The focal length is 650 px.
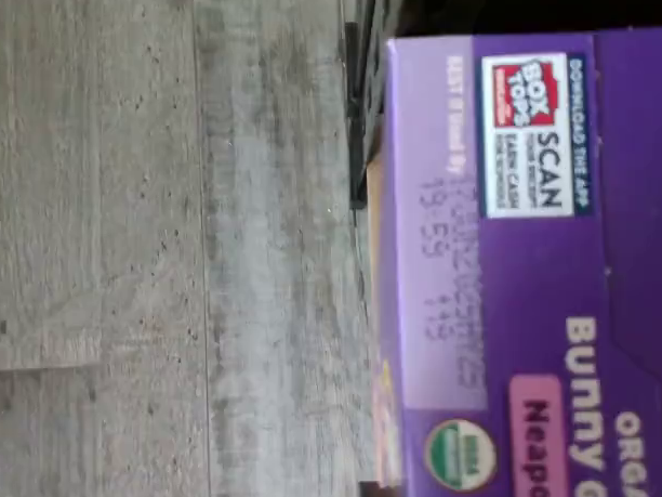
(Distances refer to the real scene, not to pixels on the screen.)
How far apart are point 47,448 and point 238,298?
129 mm

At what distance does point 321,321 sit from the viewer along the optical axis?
36.7 centimetres

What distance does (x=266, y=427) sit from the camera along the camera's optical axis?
0.359 m

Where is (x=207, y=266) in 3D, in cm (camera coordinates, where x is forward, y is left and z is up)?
(37.0, 7.0, -1.0)

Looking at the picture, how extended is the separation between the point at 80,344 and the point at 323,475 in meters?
0.152

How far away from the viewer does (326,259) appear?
37.2 cm

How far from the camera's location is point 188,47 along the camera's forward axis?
1.265 ft

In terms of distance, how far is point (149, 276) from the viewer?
36.8 cm

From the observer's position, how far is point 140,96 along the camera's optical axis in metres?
0.381

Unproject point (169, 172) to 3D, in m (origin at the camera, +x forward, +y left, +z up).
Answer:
(0.376, 0.092, 0.043)

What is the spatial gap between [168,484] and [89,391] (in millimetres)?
66

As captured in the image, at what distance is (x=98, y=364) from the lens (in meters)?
0.361

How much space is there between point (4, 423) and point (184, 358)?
0.101 meters

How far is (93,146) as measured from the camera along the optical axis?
0.377 metres

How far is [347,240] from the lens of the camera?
373mm

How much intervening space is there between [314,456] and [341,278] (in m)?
0.099

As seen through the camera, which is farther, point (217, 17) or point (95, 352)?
point (217, 17)

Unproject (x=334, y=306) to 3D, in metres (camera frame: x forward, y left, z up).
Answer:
(0.368, -0.002, -0.033)

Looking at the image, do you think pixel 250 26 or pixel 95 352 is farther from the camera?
pixel 250 26

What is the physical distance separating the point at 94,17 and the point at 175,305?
17.4 cm
